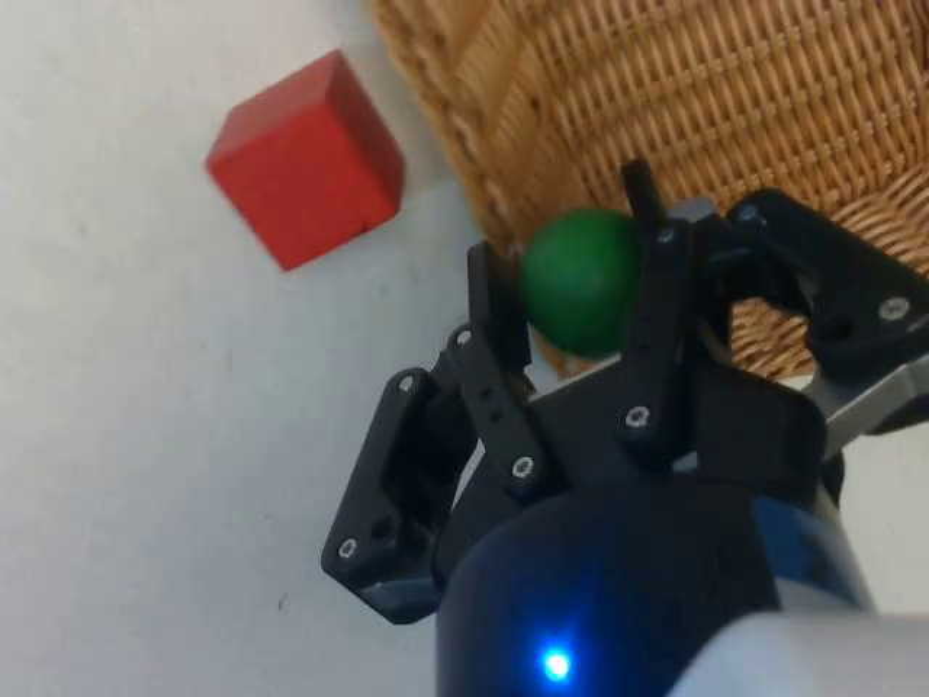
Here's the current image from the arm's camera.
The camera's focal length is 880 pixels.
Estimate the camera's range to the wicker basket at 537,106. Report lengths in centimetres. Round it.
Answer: 32 cm
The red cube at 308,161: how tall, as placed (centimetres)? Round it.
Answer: 5 cm
